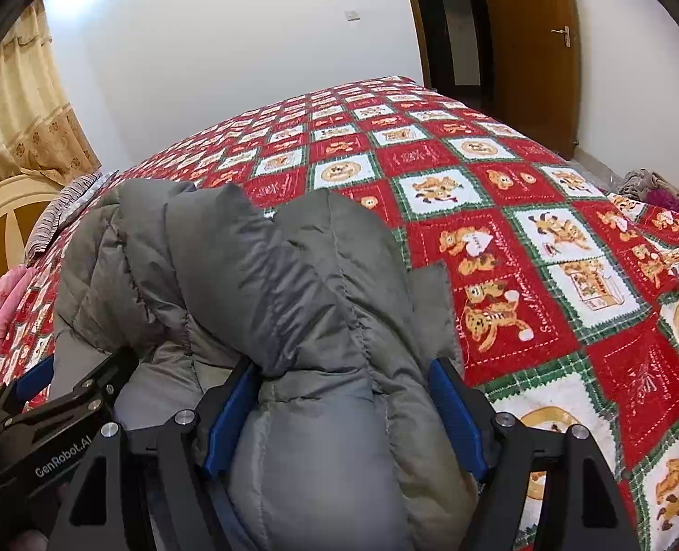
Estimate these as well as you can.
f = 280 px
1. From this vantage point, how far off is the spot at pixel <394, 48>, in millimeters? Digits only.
1542
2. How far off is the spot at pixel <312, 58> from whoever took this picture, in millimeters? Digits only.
1564
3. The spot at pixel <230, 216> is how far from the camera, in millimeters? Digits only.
95
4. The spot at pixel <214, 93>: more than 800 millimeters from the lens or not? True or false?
True.
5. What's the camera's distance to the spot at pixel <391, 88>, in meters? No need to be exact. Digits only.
0.73
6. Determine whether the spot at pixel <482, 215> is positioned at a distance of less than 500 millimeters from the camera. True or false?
True.
